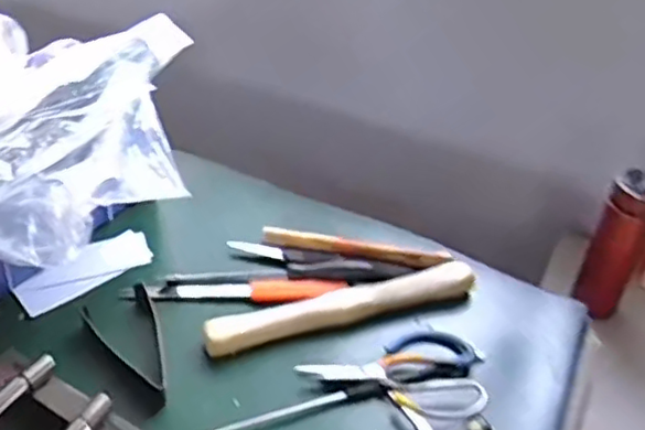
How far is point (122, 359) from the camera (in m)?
0.761
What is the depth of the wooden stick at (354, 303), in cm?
82.8
